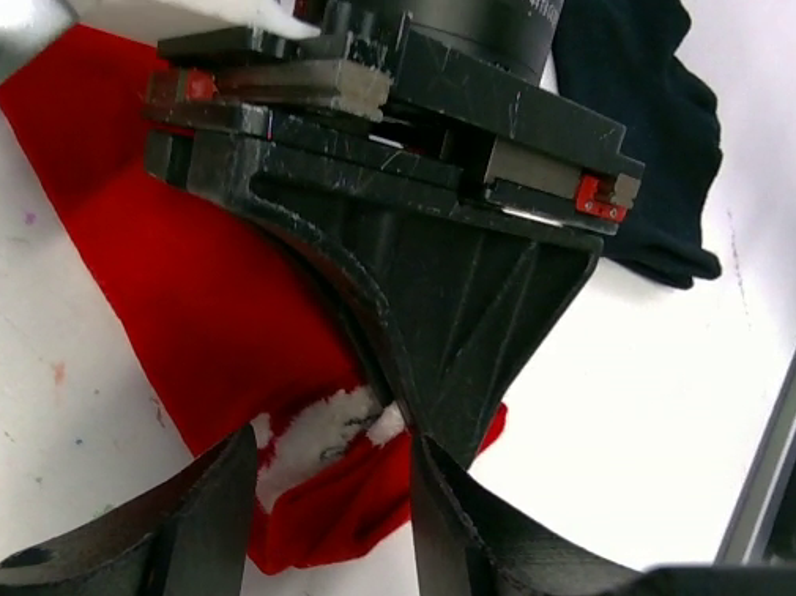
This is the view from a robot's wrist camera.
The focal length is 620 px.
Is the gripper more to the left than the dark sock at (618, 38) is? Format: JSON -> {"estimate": true}
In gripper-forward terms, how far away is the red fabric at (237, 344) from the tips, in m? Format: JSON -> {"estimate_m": 0.037}
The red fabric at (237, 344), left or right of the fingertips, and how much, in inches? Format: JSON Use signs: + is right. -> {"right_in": -1.1}
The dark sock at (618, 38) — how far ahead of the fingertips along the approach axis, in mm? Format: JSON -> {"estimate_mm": 219}
